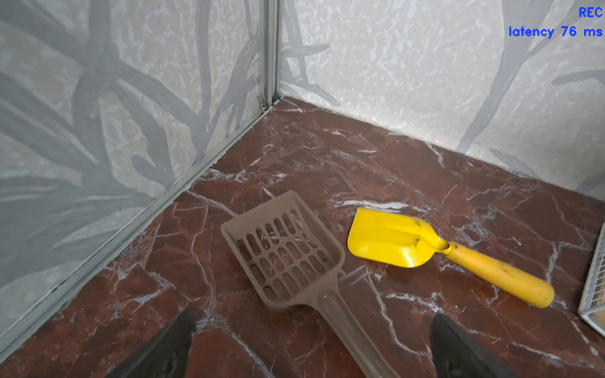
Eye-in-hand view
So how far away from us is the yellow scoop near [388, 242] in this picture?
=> About 249 mm from the camera.
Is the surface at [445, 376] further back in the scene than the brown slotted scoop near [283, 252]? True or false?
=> false
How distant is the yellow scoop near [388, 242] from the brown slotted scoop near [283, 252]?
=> Around 109 mm, point to point.
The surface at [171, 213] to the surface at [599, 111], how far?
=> roughly 602 mm
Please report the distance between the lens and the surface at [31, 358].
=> The surface at [31, 358] sits about 177 mm away.
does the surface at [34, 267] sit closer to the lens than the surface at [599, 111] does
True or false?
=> true
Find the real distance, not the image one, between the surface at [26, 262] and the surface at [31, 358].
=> Around 92 mm, point to point.
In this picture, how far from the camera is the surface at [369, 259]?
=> Roughly 257 mm.
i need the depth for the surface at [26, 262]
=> The depth is 227 mm.
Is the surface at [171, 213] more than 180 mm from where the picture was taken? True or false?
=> true
